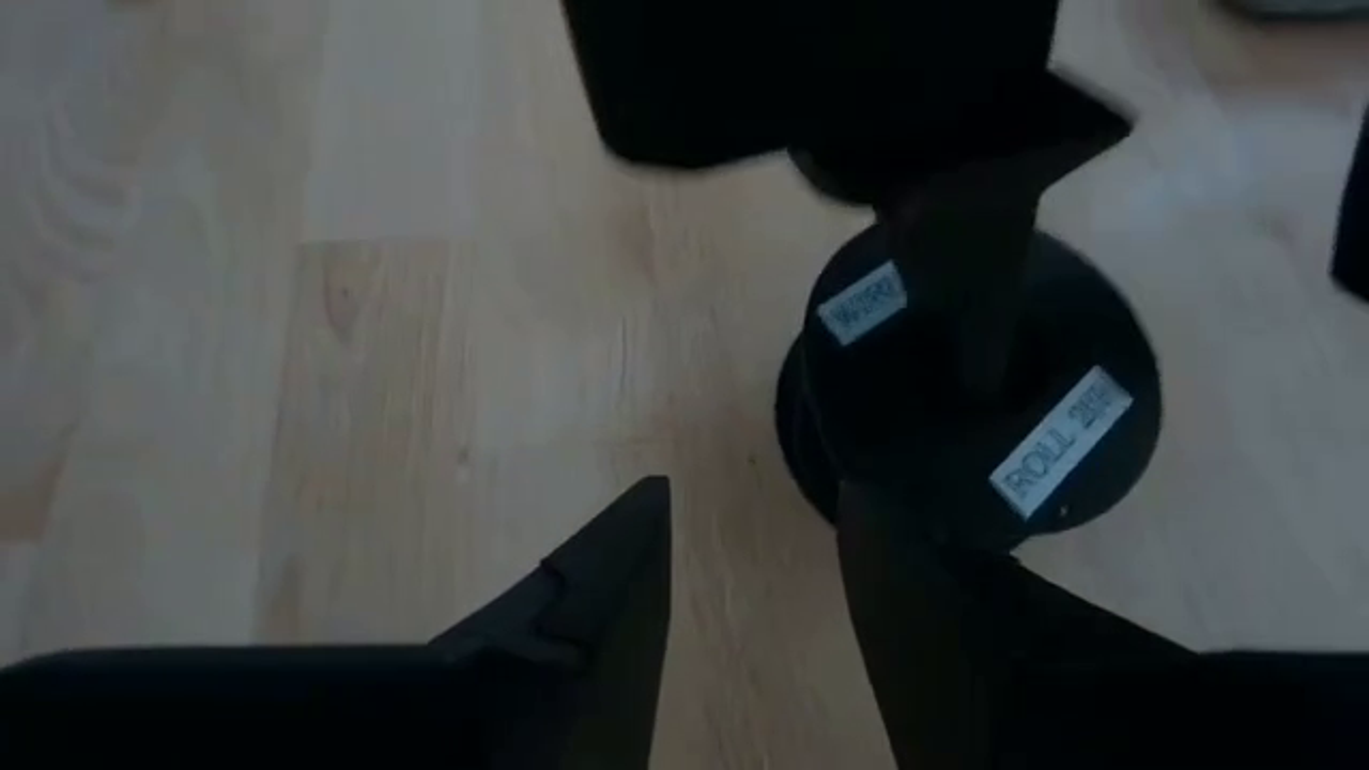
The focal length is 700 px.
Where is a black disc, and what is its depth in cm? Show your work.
Position in the image: (925, 441)
Edges: (805, 379), (1159, 402)
Apparent size = sqrt((1159 - 805)^2 + (402 - 379)^2) = 355 px
True size: about 6.6 cm
Depth = focal length * true size / apparent size = 700 * 6.6 / 355 = 13.0 cm
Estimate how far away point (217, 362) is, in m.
0.16
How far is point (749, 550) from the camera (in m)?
0.15
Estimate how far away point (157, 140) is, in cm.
18.2
